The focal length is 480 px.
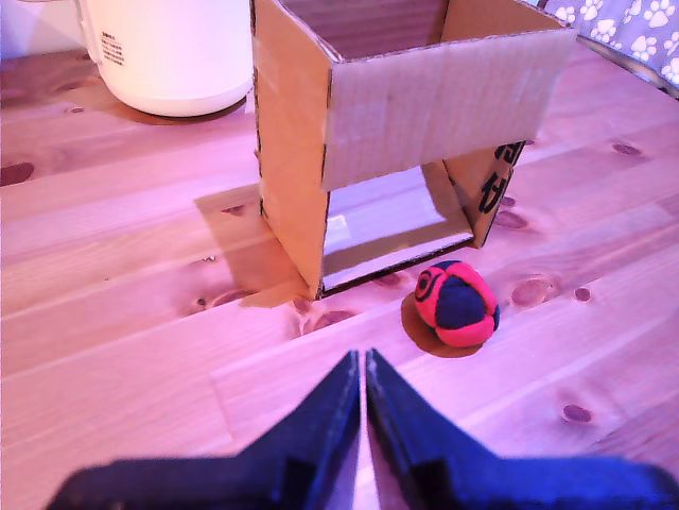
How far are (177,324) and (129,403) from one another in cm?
5.8

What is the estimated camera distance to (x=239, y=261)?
1.182 ft

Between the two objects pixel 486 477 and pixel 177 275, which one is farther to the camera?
pixel 177 275

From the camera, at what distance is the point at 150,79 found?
0.432m

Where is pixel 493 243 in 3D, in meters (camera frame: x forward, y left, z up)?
(0.395, -0.125, 0.013)

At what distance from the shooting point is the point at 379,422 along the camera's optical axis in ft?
0.309

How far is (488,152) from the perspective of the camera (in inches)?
13.68

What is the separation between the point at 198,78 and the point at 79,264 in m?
0.201

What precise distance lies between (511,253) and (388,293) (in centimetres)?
11.4

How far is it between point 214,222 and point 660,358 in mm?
341

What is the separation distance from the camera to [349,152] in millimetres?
251

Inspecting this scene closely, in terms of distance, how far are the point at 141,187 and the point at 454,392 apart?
30.0 cm

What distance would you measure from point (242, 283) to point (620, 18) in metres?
0.640

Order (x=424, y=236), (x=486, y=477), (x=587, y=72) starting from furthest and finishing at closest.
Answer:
(x=587, y=72)
(x=424, y=236)
(x=486, y=477)

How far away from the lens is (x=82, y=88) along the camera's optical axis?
50.3 centimetres

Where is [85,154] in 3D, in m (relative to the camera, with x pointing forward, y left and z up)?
(0.431, 0.230, 0.094)

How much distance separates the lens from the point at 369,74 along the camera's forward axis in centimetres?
22.4

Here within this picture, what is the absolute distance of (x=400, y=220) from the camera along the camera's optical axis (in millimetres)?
369

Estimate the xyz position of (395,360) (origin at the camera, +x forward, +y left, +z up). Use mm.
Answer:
(314, -34, -67)

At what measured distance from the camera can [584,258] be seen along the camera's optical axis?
39.1cm

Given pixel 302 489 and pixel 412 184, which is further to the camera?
pixel 412 184

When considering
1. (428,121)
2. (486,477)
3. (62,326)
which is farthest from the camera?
(62,326)

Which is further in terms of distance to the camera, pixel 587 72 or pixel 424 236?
pixel 587 72
